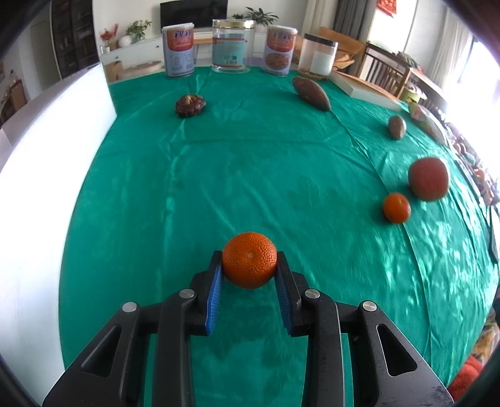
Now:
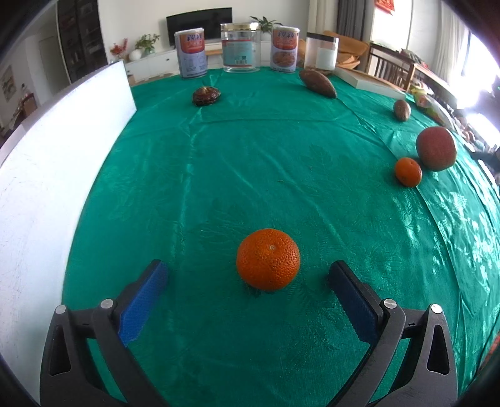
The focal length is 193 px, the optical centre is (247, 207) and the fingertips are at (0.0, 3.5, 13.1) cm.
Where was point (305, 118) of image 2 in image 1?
[295, 138]
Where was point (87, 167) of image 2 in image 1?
[66, 194]
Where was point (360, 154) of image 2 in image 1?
[350, 187]
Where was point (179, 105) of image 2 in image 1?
[161, 114]
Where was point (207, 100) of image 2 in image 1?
[190, 111]
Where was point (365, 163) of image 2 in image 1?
[354, 198]
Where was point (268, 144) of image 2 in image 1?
[253, 175]
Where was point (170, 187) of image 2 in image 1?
[151, 225]
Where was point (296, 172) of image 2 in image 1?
[281, 212]
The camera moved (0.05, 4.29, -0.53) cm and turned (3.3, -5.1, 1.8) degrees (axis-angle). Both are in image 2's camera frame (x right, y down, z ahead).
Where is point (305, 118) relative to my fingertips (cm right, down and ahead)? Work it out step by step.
Match in image 1: (295, 138)
Lens distortion: too large to triangulate
Depth by eye ≈ 22.4 cm
Right of the camera ≈ 7.5 cm
Down from the camera ≈ -11.5 cm
From the fingertips = (right, down, depth) - fingertips = (7.5, -11.5, 22.4) - (0.0, 3.5, 13.1) = (7.5, -15.0, 9.3) cm
Between the fingers? no
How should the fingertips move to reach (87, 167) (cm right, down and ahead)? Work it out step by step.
Match in image 1: (66, 194)
Lens distortion: too large to triangulate
Depth by eye ≈ 15.0 cm
Right of the camera ≈ -17.0 cm
Down from the camera ≈ -4.2 cm
From the fingertips = (right, down, depth) - fingertips = (-17.0, -4.2, 15.0) - (0.0, 3.5, 13.1) = (-17.0, -7.7, 1.9) cm
Between the fingers? no
